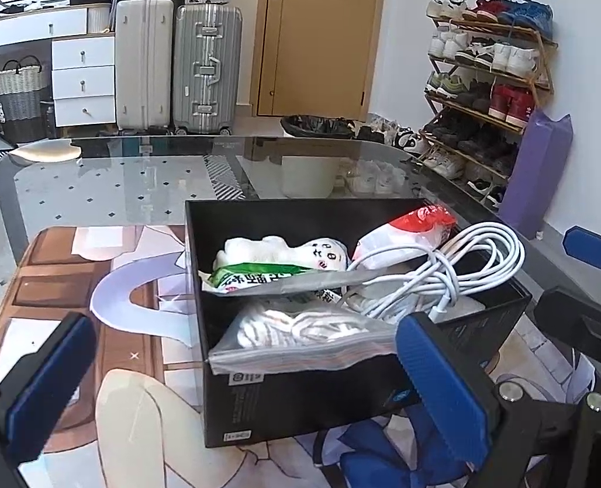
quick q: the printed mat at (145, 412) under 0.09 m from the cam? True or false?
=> false
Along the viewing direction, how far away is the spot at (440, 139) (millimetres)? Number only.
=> 1722
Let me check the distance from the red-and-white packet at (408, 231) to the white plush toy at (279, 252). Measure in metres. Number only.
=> 0.076
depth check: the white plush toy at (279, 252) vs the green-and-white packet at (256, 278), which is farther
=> white plush toy
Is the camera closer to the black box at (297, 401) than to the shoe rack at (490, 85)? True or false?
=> true
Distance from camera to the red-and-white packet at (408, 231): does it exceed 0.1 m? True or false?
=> true
